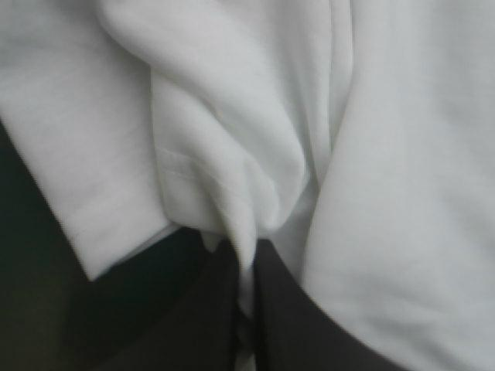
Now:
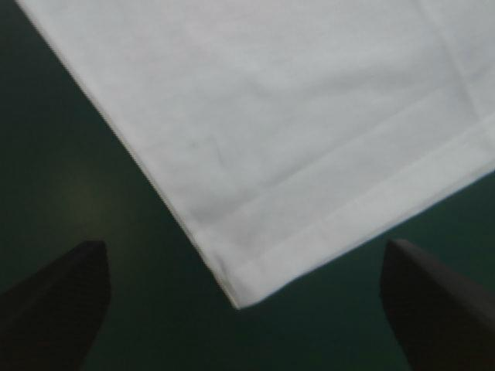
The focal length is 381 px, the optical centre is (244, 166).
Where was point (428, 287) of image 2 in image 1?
on the gripper
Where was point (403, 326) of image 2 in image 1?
on the gripper
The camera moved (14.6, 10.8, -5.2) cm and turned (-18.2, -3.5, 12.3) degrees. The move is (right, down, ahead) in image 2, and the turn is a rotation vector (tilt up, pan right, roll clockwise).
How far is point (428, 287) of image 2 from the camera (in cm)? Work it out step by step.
In image 1: it moves with the camera, so can't triangulate
Depth by eye ≈ 9.4 cm
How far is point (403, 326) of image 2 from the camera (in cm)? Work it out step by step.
In image 1: it moves with the camera, so can't triangulate
Depth by eye ≈ 10.7 cm
